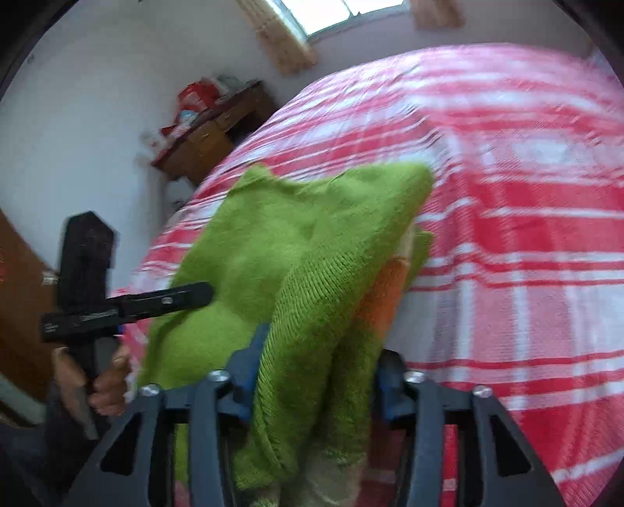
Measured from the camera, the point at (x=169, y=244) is 40.6 centimetres away.
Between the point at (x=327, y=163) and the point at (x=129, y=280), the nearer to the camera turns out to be the point at (x=327, y=163).
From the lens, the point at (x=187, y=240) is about 36.7 centimetres away.
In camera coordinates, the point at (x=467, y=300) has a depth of 10.8 centimetres.
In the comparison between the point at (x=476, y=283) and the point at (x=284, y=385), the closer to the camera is the point at (x=284, y=385).
